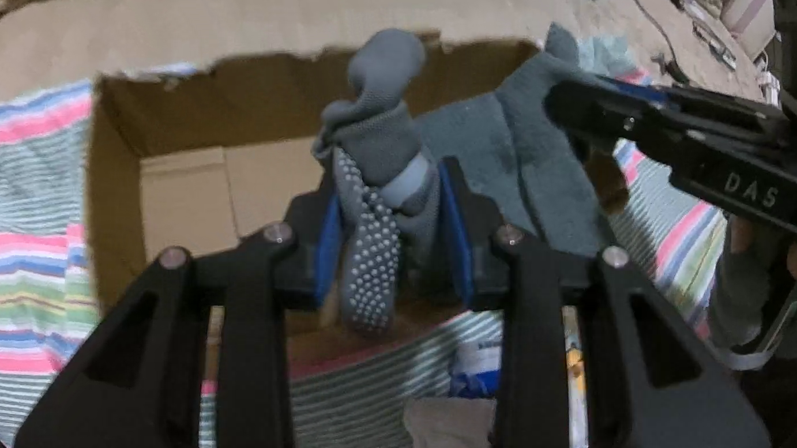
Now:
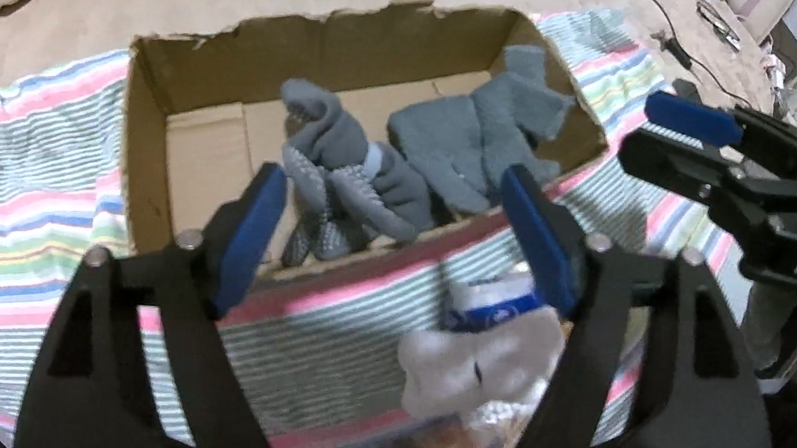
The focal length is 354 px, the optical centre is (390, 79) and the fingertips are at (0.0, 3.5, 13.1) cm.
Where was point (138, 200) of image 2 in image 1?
[106, 255]
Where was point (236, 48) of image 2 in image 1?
[214, 89]
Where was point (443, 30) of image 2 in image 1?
[451, 66]
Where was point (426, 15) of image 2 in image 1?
[433, 49]
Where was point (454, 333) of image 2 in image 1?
[462, 398]
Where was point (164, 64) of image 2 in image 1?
[133, 105]
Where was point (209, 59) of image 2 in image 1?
[184, 100]
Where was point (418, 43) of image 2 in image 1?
[423, 79]
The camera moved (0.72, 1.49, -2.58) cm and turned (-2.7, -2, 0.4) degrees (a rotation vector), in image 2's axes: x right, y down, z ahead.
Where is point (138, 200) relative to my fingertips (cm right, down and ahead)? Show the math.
Match in image 1: (106, 255)
Lens distortion: too large to triangulate
Depth by eye ~ 12.0 cm
Right of the camera ~ -11.1 cm
Down from the camera ~ 5.3 cm
Offset = (right, down, depth) - fingertips = (-11.1, 5.3, 12.0) - (0.0, 3.5, 13.1) = (-11.1, 1.8, -1.1) cm
Between the fingers? no
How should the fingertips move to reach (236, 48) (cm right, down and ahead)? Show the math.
Match in image 1: (214, 89)
Lens distortion: too large to triangulate
Depth by eye ~ 18.3 cm
Right of the camera ~ -8.5 cm
Down from the camera ~ -1.8 cm
Offset = (right, down, depth) - fingertips = (-8.5, -1.8, 18.3) - (0.0, 3.5, 13.1) = (-8.5, -5.3, 5.2) cm
Between the fingers? no
